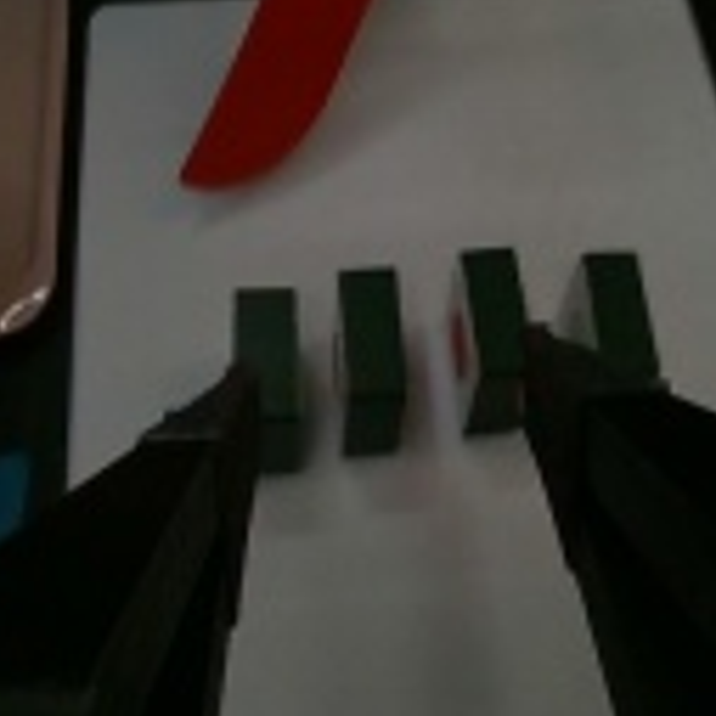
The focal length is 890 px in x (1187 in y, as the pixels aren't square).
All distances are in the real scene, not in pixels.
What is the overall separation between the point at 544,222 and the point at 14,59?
8.64 inches

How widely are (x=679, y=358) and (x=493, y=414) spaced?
7.8 centimetres

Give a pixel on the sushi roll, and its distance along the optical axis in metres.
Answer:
(493, 335), 0.288 metres

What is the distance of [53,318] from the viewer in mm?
320

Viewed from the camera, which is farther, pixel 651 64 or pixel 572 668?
pixel 651 64

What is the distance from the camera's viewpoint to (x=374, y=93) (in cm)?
35.6

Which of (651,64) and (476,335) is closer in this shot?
(476,335)

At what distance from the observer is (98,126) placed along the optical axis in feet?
1.14

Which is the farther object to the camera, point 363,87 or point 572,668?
point 363,87

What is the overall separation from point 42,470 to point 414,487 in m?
0.12

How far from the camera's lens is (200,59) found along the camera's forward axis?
0.36m

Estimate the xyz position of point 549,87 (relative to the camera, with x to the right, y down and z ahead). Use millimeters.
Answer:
(80, -84, 360)

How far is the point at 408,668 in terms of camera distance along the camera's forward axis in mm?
286

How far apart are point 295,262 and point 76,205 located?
86 mm

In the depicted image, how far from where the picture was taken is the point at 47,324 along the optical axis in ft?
1.04

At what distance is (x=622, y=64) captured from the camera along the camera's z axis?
14.37 inches

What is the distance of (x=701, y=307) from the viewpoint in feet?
1.09

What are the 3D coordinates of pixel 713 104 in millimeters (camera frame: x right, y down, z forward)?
(149, -80, 361)
